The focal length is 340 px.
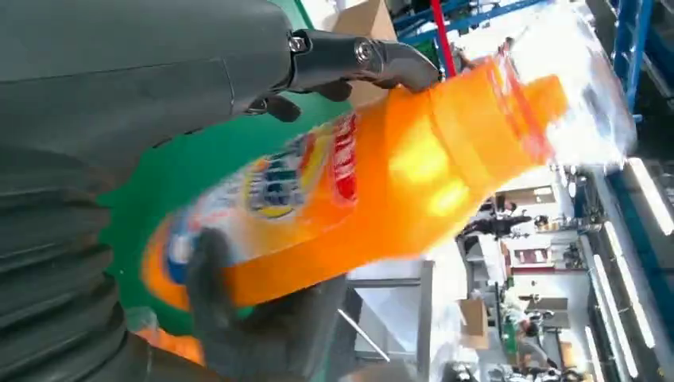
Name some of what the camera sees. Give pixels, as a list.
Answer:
- bottle (382,183)

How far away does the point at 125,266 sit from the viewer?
29.5 cm

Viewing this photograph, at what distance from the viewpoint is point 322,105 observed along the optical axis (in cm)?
67.8
